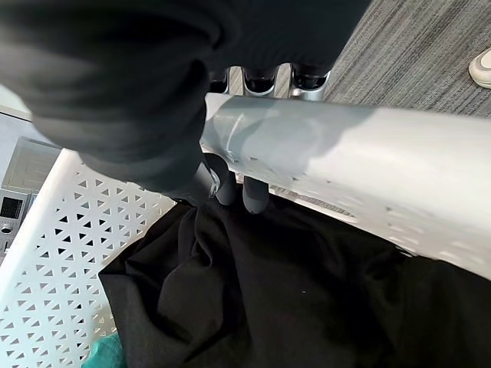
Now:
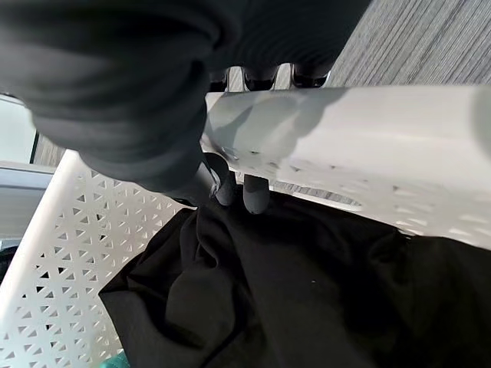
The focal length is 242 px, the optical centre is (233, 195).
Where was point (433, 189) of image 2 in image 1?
moved
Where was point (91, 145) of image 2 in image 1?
on the gripper
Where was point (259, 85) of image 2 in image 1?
on the gripper
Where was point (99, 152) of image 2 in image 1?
on the gripper
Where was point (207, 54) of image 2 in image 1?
on the gripper
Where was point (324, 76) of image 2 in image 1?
on the gripper
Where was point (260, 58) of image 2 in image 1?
on the gripper
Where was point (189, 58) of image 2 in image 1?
on the gripper
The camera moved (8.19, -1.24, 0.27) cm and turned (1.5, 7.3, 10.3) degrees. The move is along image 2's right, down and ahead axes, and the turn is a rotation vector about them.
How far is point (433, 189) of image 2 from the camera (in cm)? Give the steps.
Match in image 1: it moved, so can't triangulate
Depth by eye: about 6.1 cm
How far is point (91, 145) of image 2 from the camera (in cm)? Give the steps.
Match in image 1: it moves with the camera, so can't triangulate
Depth by eye: about 5.4 cm
